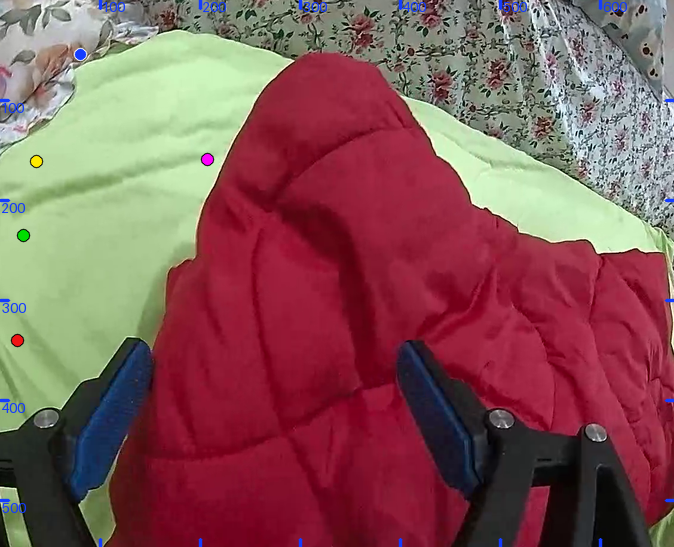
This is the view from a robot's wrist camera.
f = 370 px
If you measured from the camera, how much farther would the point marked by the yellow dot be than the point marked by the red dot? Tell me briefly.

Around 7.2 centimeters deeper.

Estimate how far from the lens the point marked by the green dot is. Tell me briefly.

Estimated at 20.1 centimeters.

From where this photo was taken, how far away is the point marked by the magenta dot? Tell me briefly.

31.6 centimeters, roughly.

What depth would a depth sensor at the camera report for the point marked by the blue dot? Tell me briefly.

Approximately 29.0 centimeters.

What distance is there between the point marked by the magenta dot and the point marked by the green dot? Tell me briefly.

Approximately 18.0 centimeters.

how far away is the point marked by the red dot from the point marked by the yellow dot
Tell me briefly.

Around 17.4 centimeters.

